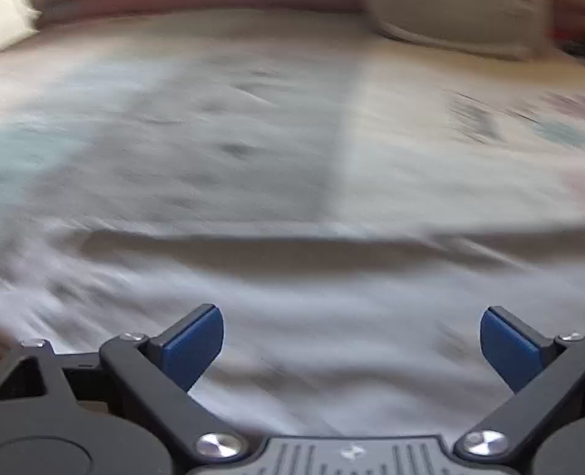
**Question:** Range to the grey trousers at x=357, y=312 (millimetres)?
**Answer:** 197 millimetres or so.

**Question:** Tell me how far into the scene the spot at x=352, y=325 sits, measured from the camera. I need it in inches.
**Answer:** 7.5 inches from the camera.

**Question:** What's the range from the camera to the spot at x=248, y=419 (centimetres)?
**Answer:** The depth is 15.5 centimetres.

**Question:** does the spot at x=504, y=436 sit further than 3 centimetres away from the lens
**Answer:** Yes.

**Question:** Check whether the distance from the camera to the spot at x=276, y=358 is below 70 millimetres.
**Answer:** No.

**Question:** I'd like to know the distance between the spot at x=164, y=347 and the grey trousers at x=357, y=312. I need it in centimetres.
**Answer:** 10.4 centimetres or so.

